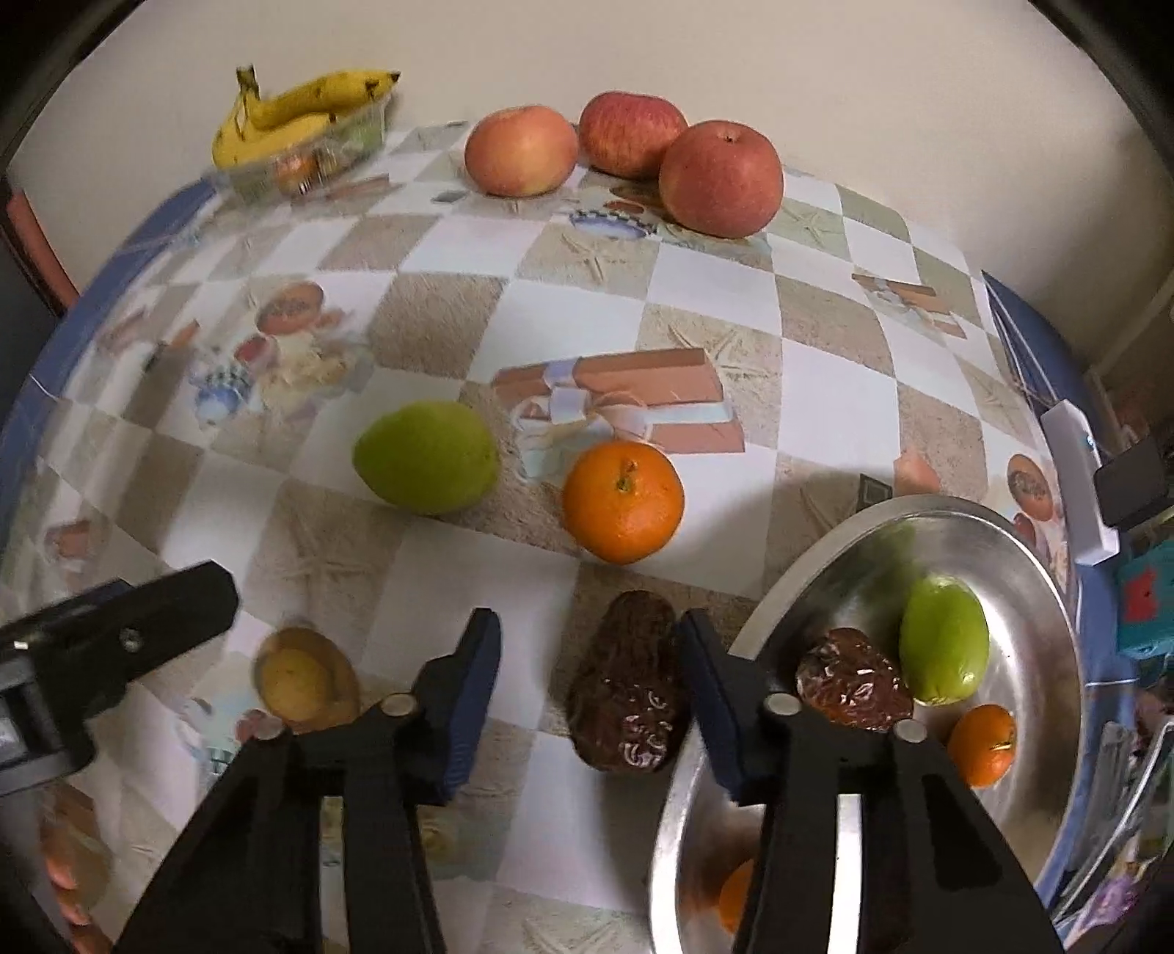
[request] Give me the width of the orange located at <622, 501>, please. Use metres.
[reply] 0.037 metres
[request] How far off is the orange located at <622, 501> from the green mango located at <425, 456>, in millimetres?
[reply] 62 millimetres
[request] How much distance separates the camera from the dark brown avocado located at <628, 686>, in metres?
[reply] 0.114 metres
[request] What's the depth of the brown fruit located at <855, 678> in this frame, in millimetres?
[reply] 114 millimetres
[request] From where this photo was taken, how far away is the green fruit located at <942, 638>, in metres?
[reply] 0.115 metres
